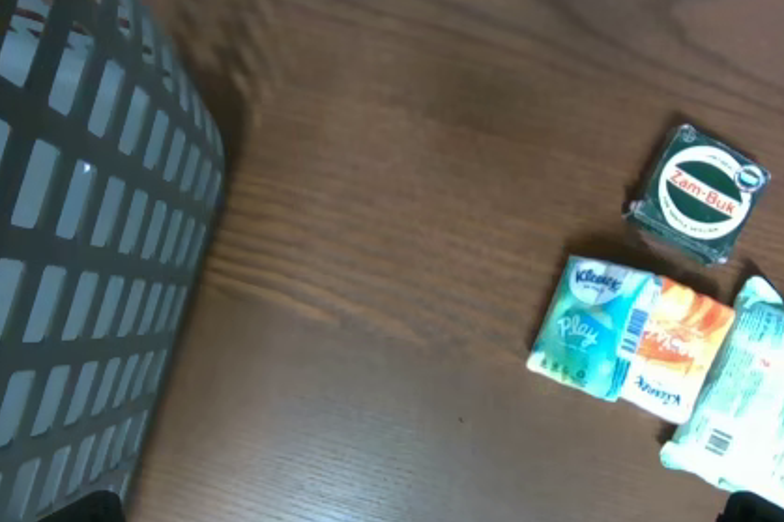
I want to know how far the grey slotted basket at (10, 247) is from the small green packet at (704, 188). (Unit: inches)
13.7 in
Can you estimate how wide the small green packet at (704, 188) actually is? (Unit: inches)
2.5 in
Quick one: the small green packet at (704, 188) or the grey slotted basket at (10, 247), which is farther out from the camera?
The small green packet
